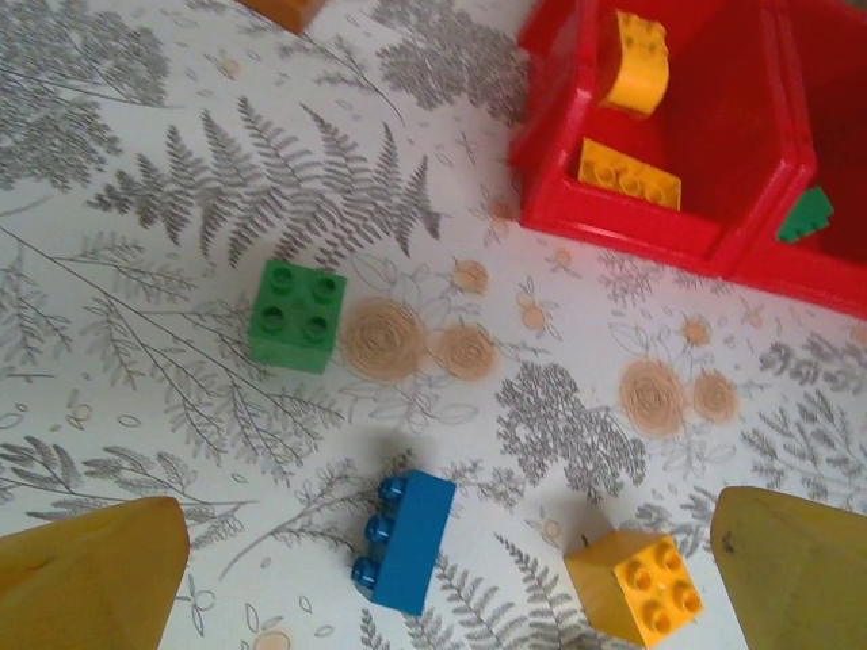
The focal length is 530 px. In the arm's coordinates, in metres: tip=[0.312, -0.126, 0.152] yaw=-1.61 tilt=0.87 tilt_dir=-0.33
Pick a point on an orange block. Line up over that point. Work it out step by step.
Orange block: pixel (630, 578)
Going straight down, the gripper lands at: (339, 527)
Gap right in the picture ≈ 0.107 m
Gap up in the picture ≈ -0.021 m
Picture right, in the arm's axes = (cos(yaw), sin(yaw)) = (cos(-1.61), sin(-1.61)) = (-0.039, -0.999)
Picture up, in the arm's axes = (-sin(yaw), cos(yaw)) = (0.999, -0.039)
Move = gap right × picture right + gap up × picture up = 0.107 × (-0.039, -0.999) + (-0.021) × (0.999, -0.039) = (-0.025, -0.106) m
New position = tip + move = (0.312, -0.126) + (-0.025, -0.106) = (0.287, -0.232) m
Length of the move = √((-0.025)² + (-0.106)²) = 0.109 m
Lined up before moving (within 0.02 m)? 0.109 ≥ 0.02, so no
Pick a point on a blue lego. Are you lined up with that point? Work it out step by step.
Blue lego: pixel (404, 535)
Going straight down, the gripper lands at: (339, 527)
Gap right in the picture ≈ 0.019 m
Gap up in the picture ≈ -0.003 m
Picture right, in the arm's axes = (cos(yaw), sin(yaw)) = (cos(-1.61), sin(-1.61)) = (-0.039, -0.999)
Picture up, in the arm's axes = (-sin(yaw), cos(yaw)) = (0.999, -0.039)
Move = gap right × picture right + gap up × picture up = 0.019 × (-0.039, -0.999) + (-0.003) × (0.999, -0.039) = (-0.004, -0.019) m
New position = tip + move = (0.312, -0.126) + (-0.004, -0.019) = (0.308, -0.145) m
Length of the move = √((-0.004)² + (-0.019)²) = 0.019 m
Lined up (within 0.02 m)? 0.019 < 0.02, so yes
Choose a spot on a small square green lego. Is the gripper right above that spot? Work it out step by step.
Small square green lego: pixel (295, 310)
Going straight down, the gripper lands at: (339, 527)
Gap right in the picture ≈ -0.026 m
Gap up in the picture ≈ 0.075 m
Picture right, in the arm's axes = (cos(yaw), sin(yaw)) = (cos(-1.61), sin(-1.61)) = (-0.039, -0.999)
Picture up, in the arm's axes = (-sin(yaw), cos(yaw)) = (0.999, -0.039)
Move = gap right × picture right + gap up × picture up = -0.026 × (-0.039, -0.999) + 0.075 × (0.999, -0.039) = (0.076, 0.023) m
New position = tip + move = (0.312, -0.126) + (0.076, 0.023) = (0.388, -0.103) m
Length of the move = √(0.076² + 0.023²) = 0.079 m
Lined up (within 0.02 m)? 0.079 ≥ 0.02, so no
